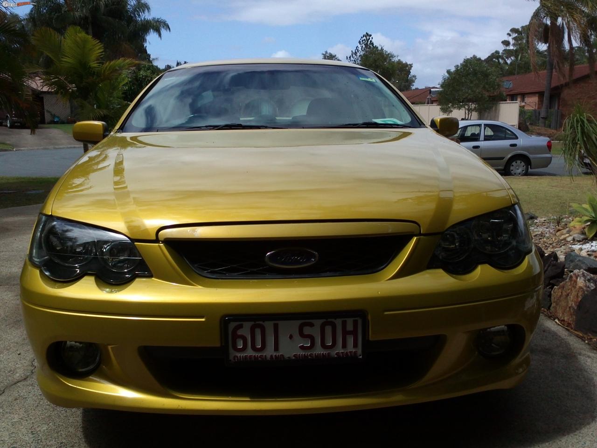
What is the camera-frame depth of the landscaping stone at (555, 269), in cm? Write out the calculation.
Edge pixels: (551, 251), (553, 285)
Actual size across the line of sight: about 20.8 cm
Size in pixels = sqrt((553 - 551)^2 + (285 - 251)^2) = 34 px
Focal length: about 620 px
Distance = focal length * actual size / size in pixels = 620 * 20.8 / 34 = 379.3 cm
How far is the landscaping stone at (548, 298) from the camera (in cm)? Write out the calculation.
Edge pixels: (549, 286), (546, 310)
Actual size across the line of sight: about 14.4 cm
Size in pixels = sqrt((549 - 546)^2 + (310 - 286)^2) = 24 px
Distance = focal length * actual size / size in pixels = 620 * 14.4 / 24 = 372.0 cm
